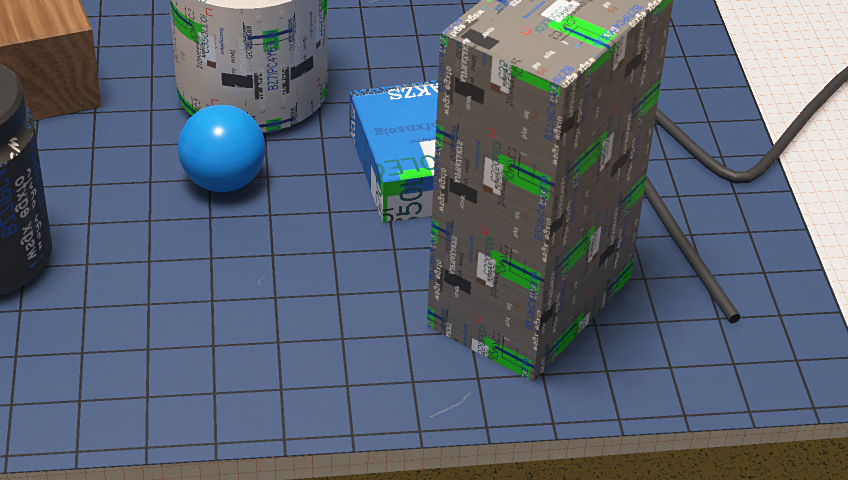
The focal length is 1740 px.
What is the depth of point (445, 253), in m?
0.759
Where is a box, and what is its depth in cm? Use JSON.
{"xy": [540, 169], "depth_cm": 69.5}
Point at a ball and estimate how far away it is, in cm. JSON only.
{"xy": [221, 148], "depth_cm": 83.2}
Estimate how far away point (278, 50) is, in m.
0.858
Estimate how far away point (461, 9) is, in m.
0.987
